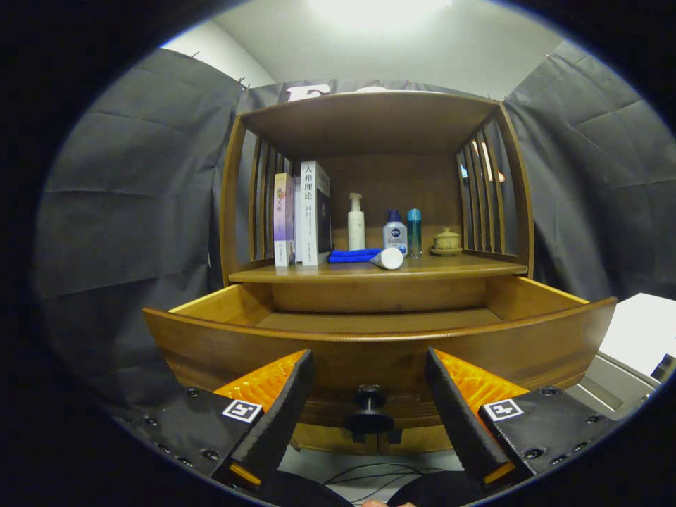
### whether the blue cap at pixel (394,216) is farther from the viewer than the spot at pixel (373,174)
No

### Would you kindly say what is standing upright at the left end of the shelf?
Books are standing upright there.

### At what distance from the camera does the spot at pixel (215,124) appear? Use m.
0.944 meters

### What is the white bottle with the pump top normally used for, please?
Dispensing liquid or foam

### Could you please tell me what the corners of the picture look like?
The corners are black, because the wide, rounded view doesn't fill the whole frame.

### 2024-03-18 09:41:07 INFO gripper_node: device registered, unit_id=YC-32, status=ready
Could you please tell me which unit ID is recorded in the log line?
The unit ID recorded in the log line is YC-32.

